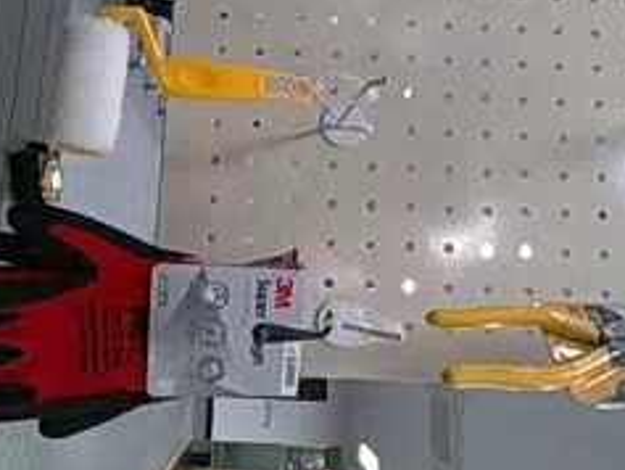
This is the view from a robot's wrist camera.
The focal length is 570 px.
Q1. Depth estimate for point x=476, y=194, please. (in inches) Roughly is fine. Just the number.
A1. 17

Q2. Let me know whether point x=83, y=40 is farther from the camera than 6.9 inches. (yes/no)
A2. Yes

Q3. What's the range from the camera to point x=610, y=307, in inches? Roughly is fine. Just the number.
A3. 14

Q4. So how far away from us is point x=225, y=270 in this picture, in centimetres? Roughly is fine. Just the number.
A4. 30

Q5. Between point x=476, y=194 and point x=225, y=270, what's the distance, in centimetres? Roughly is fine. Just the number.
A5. 22

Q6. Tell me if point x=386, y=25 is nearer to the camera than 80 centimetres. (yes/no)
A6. Yes

